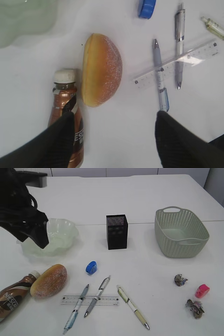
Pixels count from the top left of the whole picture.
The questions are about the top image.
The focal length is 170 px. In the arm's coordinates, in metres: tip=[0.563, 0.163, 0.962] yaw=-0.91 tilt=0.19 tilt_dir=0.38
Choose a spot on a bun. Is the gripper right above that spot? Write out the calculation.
Bun: at (101, 70)
Where the gripper would land: (109, 83)
Offset right in the image ≈ -0.011 m
Offset up in the image ≈ 0.020 m
Image right, in the arm's axes = (cos(yaw), sin(yaw)) = (cos(-0.91), sin(-0.91)) = (0.614, -0.790)
Image up, in the arm's axes = (-sin(yaw), cos(yaw)) = (0.790, 0.614)
Move = offset right · image right + offset up · image up = -0.011 · (0.614, -0.790) + 0.020 · (0.790, 0.614) = (0.009, 0.021) m
Target = tip + move = (0.563, 0.163) + (0.009, 0.021) = (0.572, 0.184) m
Length of the move = √(0.009² + 0.021²) = 0.023 m
Lined up (within 0.02 m)? 0.023 ≥ 0.02, so no
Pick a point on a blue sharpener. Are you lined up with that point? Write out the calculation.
Blue sharpener: at (147, 7)
Where the gripper would land: (109, 83)
Offset right in the image ≈ 0.056 m
Offset up in the image ≈ 0.111 m
Image right, in the arm's axes = (cos(yaw), sin(yaw)) = (cos(-0.91), sin(-0.91)) = (0.614, -0.790)
Image up, in the arm's axes = (-sin(yaw), cos(yaw)) = (0.790, 0.614)
Move = offset right · image right + offset up · image up = 0.056 · (0.614, -0.790) + 0.111 · (0.790, 0.614) = (0.122, 0.024) m
Target = tip + move = (0.563, 0.163) + (0.122, 0.024) = (0.685, 0.187) m
Length of the move = √(0.122² + 0.024²) = 0.124 m
Lined up (within 0.02 m)? 0.124 ≥ 0.02, so no
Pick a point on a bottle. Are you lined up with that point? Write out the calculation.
Bottle: at (67, 101)
Where the gripper would land: (109, 83)
Offset right in the image ≈ -0.065 m
Offset up in the image ≈ -0.031 m
Image right, in the arm's axes = (cos(yaw), sin(yaw)) = (cos(-0.91), sin(-0.91)) = (0.614, -0.790)
Image up, in the arm's axes = (-sin(yaw), cos(yaw)) = (0.790, 0.614)
Move = offset right · image right + offset up · image up = -0.065 · (0.614, -0.790) + (-0.031) · (0.790, 0.614) = (-0.064, 0.032) m
Target = tip + move = (0.563, 0.163) + (-0.064, 0.032) = (0.499, 0.195) m
Length of the move = √((-0.064)² + 0.032²) = 0.072 m
Lined up (within 0.02 m)? 0.072 ≥ 0.02, so no
